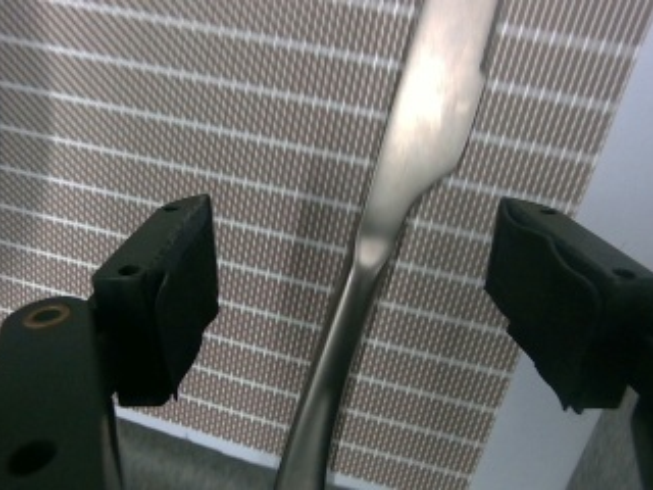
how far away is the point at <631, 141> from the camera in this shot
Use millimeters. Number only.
108
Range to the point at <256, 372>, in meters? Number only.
0.143
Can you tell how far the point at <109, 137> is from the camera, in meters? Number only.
0.126
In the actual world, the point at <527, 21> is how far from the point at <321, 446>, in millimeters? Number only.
131
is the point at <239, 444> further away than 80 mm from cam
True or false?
true
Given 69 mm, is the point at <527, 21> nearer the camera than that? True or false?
false
